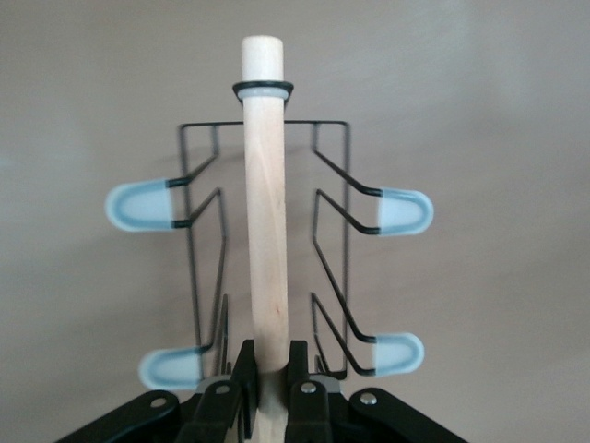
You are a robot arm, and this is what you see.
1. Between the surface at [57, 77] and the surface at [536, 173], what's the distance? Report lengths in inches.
about 21.1 inches
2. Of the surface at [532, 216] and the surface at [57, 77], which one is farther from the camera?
the surface at [532, 216]
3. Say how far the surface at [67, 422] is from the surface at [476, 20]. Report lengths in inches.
about 25.3 inches
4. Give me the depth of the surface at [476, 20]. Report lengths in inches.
about 15.3 inches
